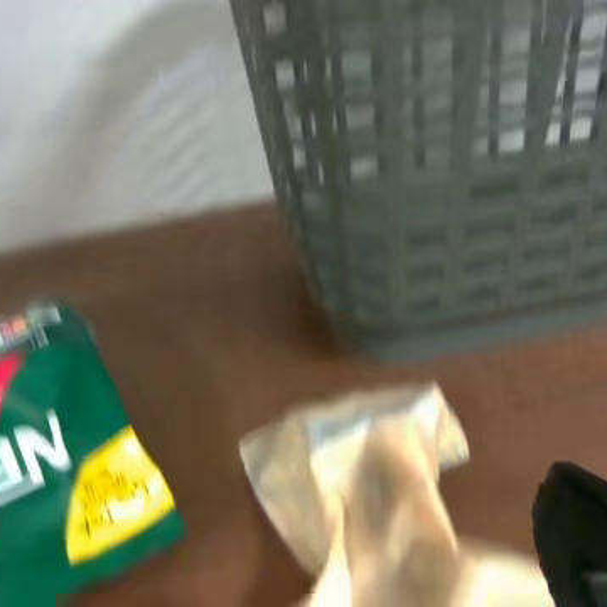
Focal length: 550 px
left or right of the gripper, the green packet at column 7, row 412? left
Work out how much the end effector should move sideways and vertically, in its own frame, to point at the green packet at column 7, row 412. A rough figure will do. left: 13 centimetres, down: 10 centimetres
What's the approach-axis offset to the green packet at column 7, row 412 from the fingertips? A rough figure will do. ~15 centimetres
